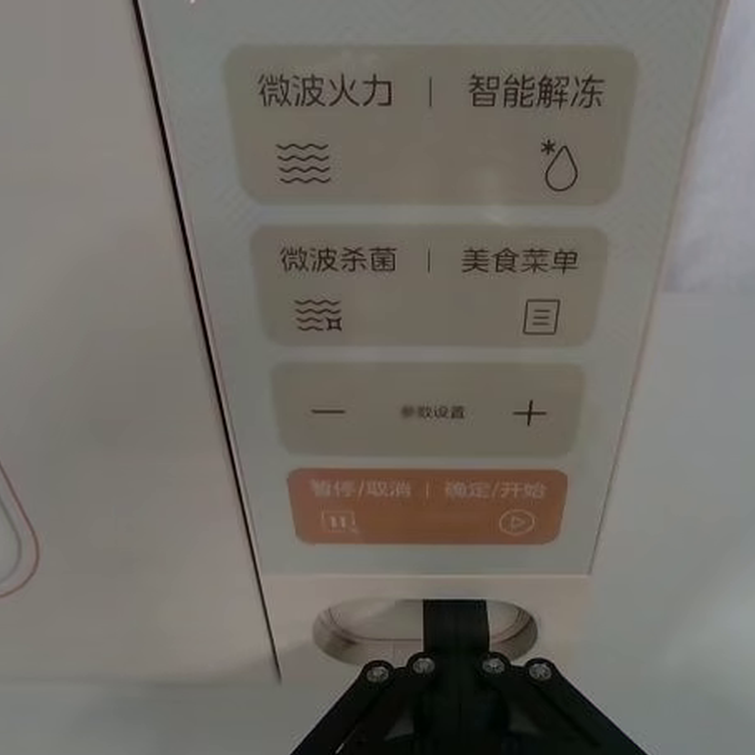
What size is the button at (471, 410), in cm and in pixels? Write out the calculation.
True size ~ 5.9 cm
Edges: (276, 410), (579, 410)
Size in the image = 579 - 276 = 303 px
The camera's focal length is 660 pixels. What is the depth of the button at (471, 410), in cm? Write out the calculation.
Depth = focal length * true size / size in the image = 660 * 5.9 / 303 = 12.9 cm
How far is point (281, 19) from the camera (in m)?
0.088
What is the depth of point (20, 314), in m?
0.116
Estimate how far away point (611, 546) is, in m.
0.244
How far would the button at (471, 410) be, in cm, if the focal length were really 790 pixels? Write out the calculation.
Depth = focal length * true size / size in the image = 790 * 5.9 / 303 = 15.4 cm
